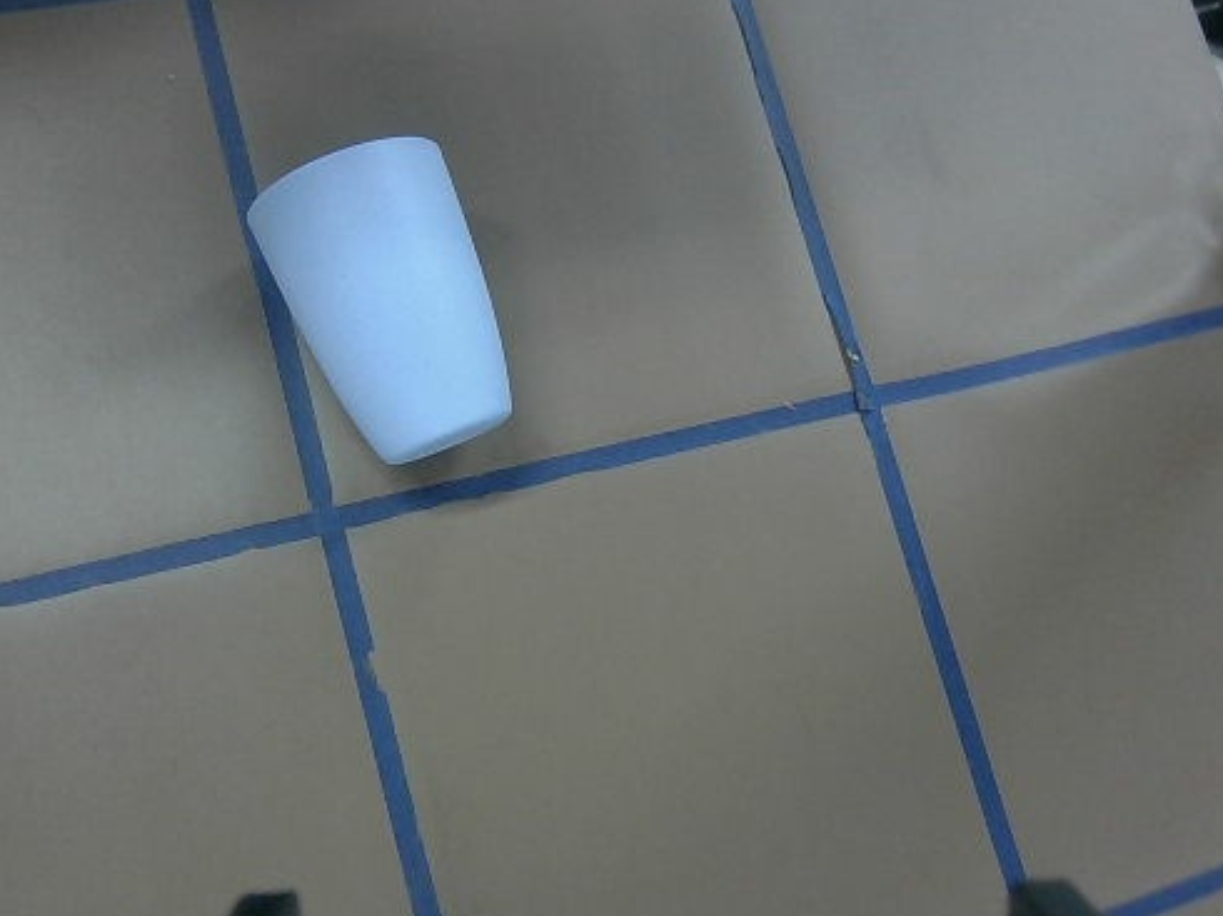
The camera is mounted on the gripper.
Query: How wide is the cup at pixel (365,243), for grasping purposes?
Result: Roughly 7.0 cm
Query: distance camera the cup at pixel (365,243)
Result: Roughly 40.8 cm
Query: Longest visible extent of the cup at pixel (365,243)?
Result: Roughly 11.0 cm
